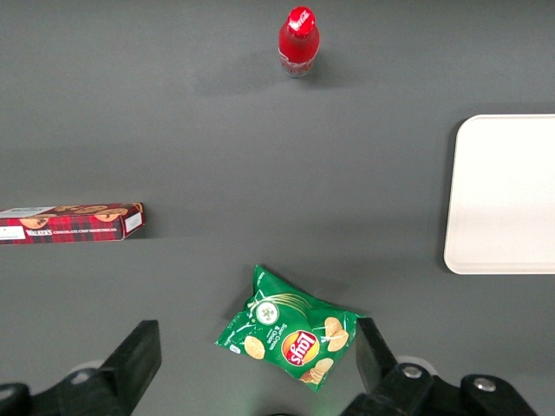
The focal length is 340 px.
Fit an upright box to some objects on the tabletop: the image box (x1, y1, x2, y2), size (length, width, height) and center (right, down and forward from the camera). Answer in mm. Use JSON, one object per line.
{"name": "red bottle", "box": [278, 6, 320, 77], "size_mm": [47, 43, 183], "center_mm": [23, -192, 422]}

